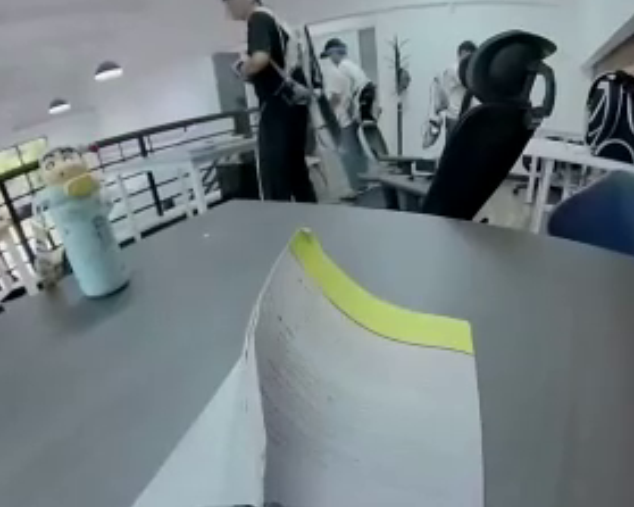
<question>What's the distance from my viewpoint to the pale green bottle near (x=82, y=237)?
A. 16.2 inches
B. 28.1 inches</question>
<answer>A. 16.2 inches</answer>
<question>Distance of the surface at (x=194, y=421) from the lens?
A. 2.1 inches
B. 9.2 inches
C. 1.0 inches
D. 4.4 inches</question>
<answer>B. 9.2 inches</answer>
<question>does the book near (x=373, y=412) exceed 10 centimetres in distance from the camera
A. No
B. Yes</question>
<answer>B. Yes</answer>
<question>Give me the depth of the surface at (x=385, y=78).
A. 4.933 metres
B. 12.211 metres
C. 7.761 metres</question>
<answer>A. 4.933 metres</answer>
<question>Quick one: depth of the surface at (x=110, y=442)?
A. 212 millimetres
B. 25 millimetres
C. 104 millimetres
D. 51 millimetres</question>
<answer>A. 212 millimetres</answer>
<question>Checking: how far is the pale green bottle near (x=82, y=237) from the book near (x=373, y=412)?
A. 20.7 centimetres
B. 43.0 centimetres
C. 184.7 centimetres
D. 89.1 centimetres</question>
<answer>B. 43.0 centimetres</answer>
